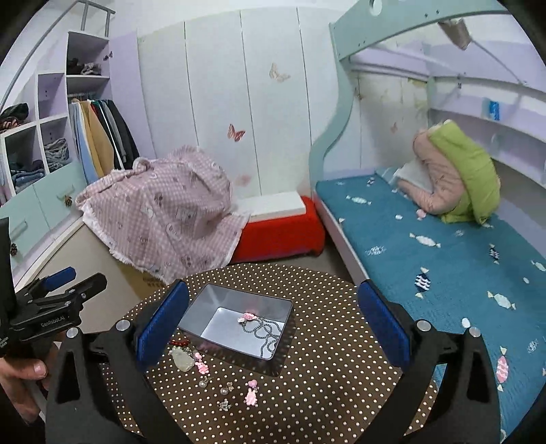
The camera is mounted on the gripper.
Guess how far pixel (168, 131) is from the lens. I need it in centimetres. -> 126.7
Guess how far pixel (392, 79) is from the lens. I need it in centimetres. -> 114.4
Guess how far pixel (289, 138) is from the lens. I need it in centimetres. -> 139.1
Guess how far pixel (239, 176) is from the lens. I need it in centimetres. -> 150.1
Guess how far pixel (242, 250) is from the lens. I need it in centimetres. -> 136.3
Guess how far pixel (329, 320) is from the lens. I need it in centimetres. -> 30.0
